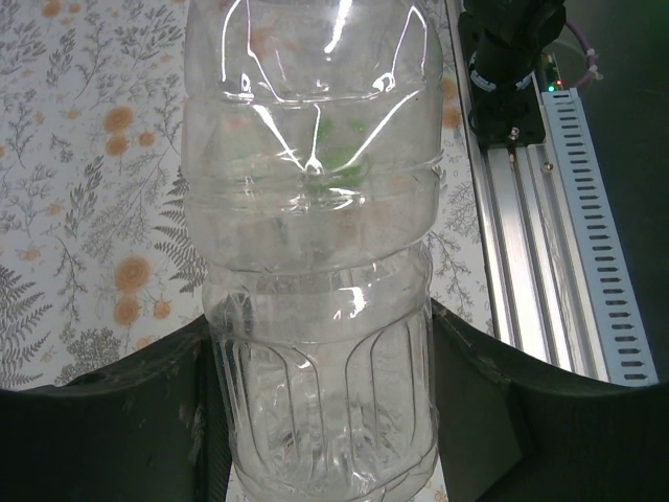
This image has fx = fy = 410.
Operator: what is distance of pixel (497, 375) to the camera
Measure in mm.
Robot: 76
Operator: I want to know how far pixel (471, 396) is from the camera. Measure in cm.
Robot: 8.8
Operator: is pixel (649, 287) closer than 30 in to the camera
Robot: Yes.
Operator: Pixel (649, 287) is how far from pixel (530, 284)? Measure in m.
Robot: 0.108
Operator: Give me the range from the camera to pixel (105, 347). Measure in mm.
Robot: 416
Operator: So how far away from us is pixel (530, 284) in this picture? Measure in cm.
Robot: 39.6
